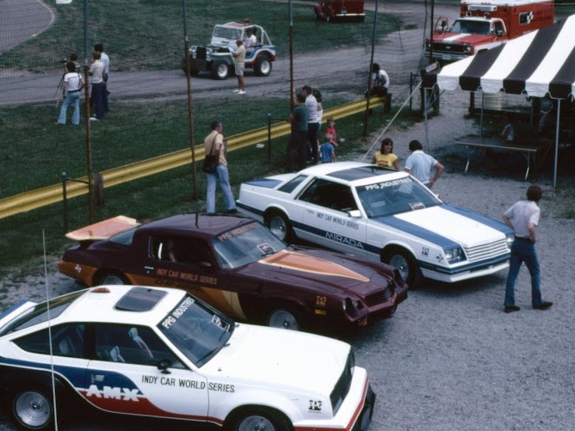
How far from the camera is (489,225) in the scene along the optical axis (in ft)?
39.8

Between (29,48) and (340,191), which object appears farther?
(29,48)

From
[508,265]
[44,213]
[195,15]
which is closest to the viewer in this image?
[508,265]

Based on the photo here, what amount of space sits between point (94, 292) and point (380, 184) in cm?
519

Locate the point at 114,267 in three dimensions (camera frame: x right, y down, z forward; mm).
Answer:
(-2109, 632, 10525)

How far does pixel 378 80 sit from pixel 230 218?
1323 cm

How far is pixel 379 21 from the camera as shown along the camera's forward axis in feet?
138

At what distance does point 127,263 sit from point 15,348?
275cm

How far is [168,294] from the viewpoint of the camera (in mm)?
8286

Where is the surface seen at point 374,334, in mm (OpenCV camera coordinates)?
(1020, 1389, 10222)

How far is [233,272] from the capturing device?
981 centimetres

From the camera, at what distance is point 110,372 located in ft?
25.0

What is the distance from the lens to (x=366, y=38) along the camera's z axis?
37.0 m

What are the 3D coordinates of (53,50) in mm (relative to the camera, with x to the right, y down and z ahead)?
(-7959, -5630, 29128)

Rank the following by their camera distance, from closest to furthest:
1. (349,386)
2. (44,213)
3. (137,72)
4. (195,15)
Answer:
1. (349,386)
2. (44,213)
3. (137,72)
4. (195,15)

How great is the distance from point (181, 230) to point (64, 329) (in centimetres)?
261

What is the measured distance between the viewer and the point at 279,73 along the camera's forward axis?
95.3 feet

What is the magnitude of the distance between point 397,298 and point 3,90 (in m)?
17.5

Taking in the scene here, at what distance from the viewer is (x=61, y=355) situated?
7748mm

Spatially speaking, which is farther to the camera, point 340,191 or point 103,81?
point 103,81

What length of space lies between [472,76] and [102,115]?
9.05 m

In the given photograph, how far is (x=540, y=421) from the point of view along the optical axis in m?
8.31
